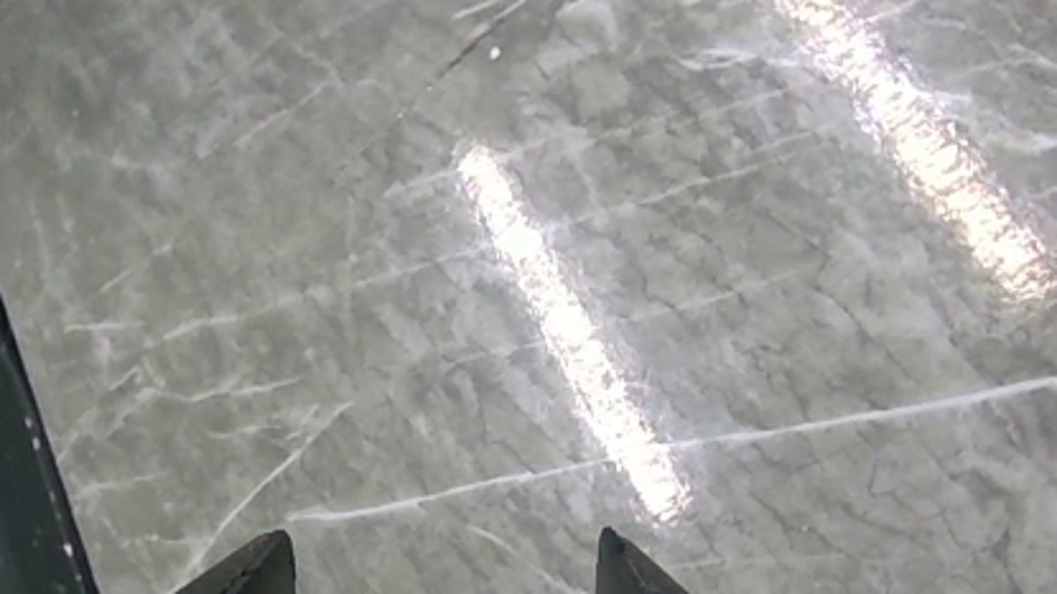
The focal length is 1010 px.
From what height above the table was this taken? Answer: It's 27.4cm up.
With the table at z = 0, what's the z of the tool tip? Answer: The tips are 14.8cm up.
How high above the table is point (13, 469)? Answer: It's 0.0cm up.
